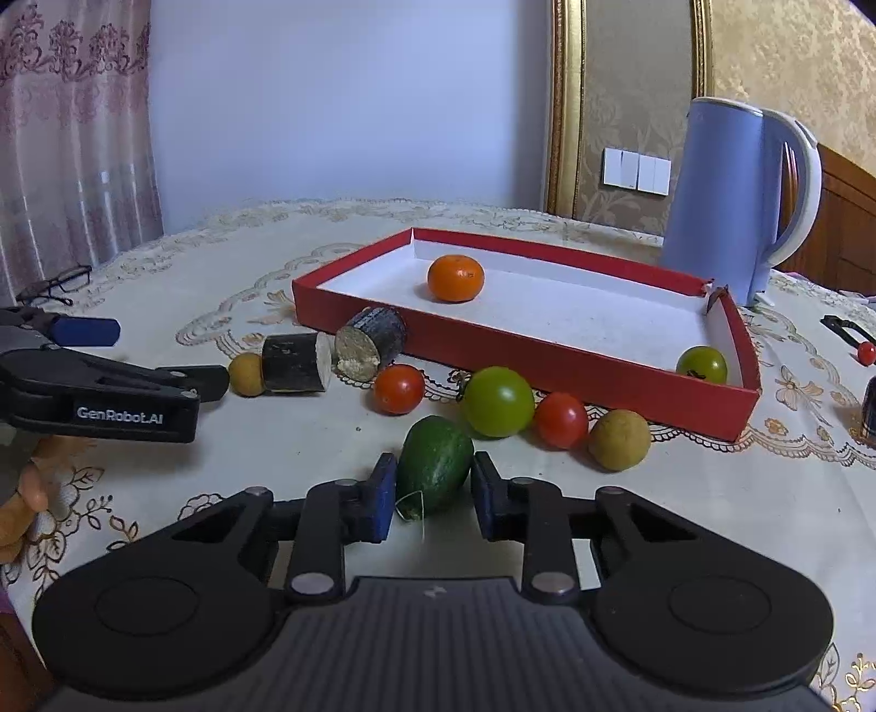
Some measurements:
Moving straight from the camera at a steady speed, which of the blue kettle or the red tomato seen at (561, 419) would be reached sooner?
the red tomato
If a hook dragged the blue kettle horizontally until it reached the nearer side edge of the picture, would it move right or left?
right
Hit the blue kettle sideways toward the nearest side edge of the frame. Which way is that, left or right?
right
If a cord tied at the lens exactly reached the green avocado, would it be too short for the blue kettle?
yes
